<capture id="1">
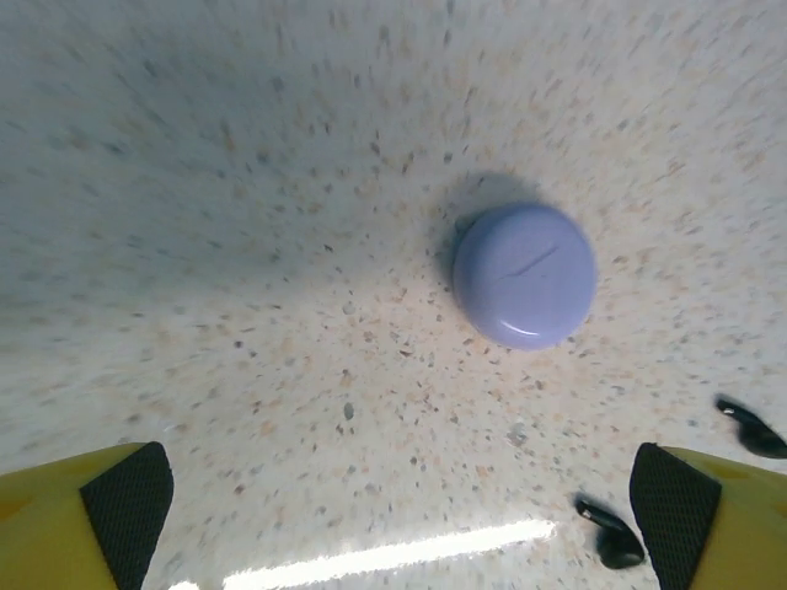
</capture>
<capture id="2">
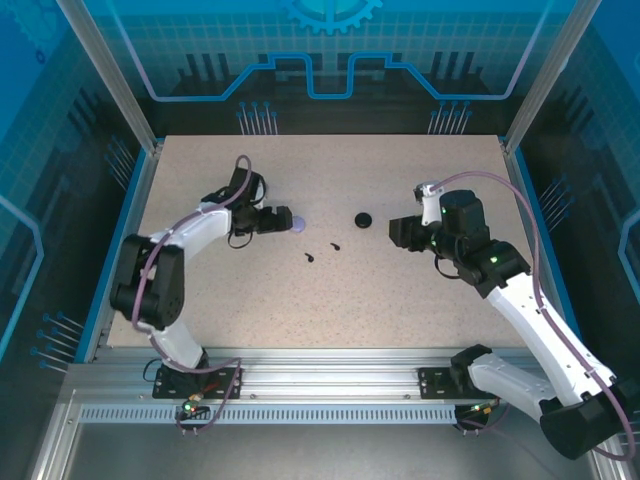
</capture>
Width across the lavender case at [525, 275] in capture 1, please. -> 4.9 centimetres
